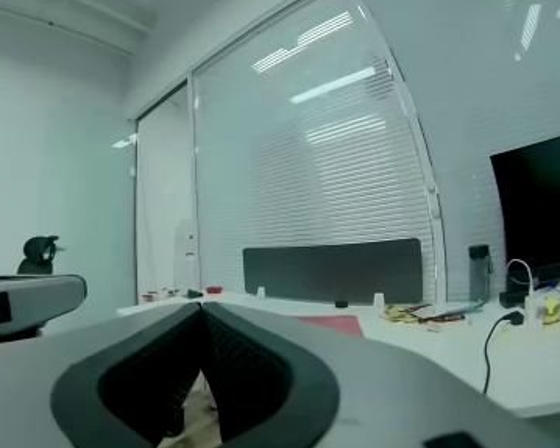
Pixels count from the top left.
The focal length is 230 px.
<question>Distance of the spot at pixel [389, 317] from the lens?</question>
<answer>Approximately 803 mm</answer>
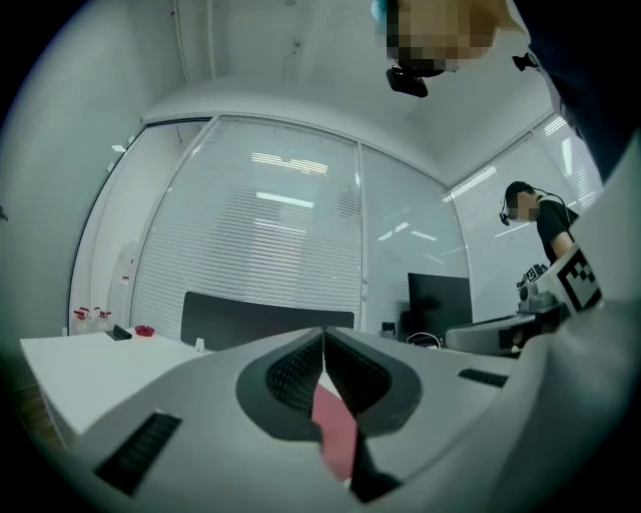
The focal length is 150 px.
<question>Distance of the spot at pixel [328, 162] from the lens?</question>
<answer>Approximately 983 mm</answer>
